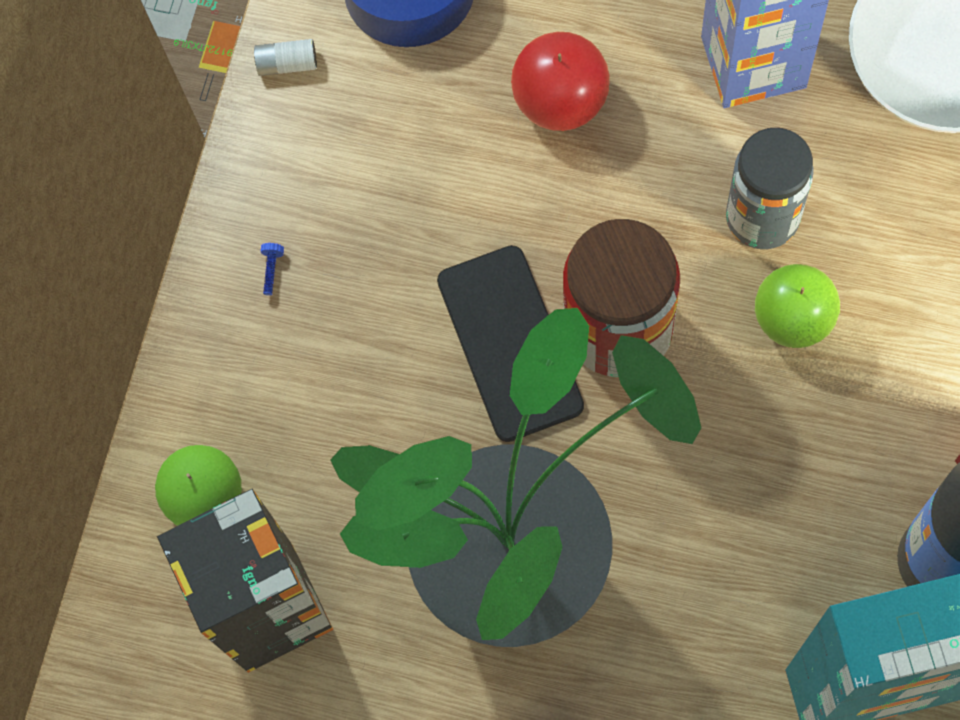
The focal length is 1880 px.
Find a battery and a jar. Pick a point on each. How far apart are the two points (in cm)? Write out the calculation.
Battery: pixel (285, 57), depth ≈ 159.0 cm
Jar: pixel (622, 288), depth ≈ 139.2 cm
Gap in the image plane ≈ 33.7 cm
Depth gap = 159.0 − 139.2 = 19.8 cm
Straight-line distance = √(gap in the image plane² + depth gap²) = √(33.7² + 19.8²) = 39.1 cm
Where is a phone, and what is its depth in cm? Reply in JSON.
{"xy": [496, 332], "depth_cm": 152.3}
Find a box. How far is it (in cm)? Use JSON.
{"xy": [244, 582], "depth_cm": 128.6}
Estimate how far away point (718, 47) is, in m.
1.534
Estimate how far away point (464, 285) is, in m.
1.537
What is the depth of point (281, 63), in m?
1.591
